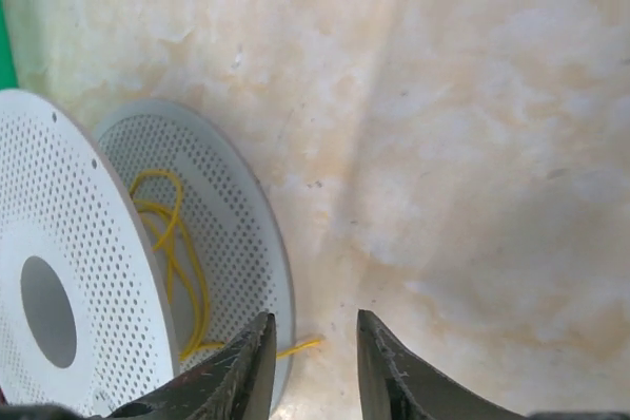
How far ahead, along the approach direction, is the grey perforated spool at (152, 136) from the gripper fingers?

0.125 metres

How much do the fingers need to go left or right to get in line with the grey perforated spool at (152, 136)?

left: 0.090 metres

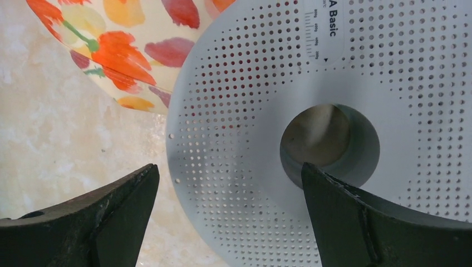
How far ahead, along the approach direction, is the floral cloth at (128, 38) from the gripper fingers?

0.065 metres

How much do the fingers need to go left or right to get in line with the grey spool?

right: 0.021 metres

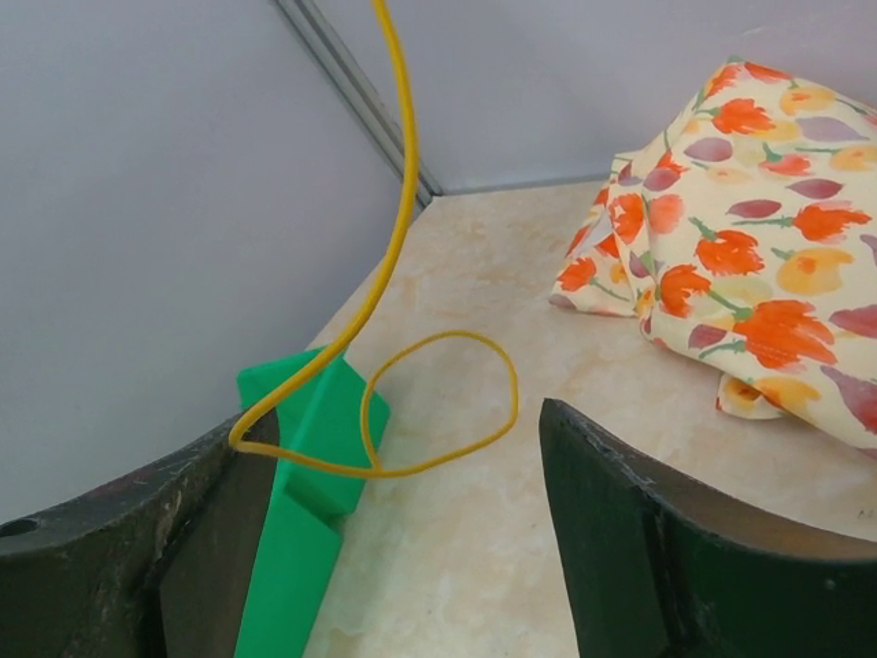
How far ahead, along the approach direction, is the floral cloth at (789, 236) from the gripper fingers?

0.152 metres

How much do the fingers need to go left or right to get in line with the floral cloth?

right: 0.192 metres

